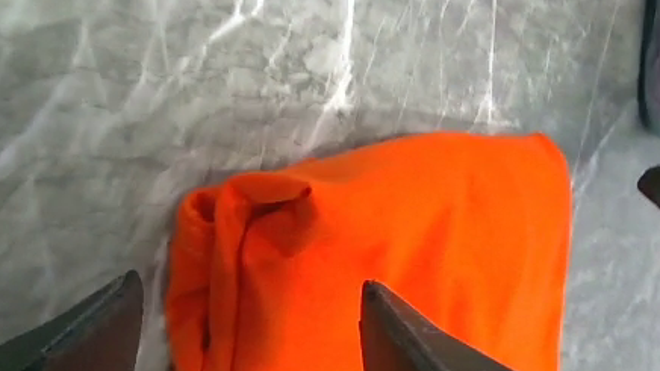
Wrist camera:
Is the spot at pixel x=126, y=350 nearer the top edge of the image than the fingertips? no
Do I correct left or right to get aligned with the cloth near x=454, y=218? right
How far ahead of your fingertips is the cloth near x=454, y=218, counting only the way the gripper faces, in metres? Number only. 0.066
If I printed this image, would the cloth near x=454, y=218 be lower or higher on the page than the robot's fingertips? higher
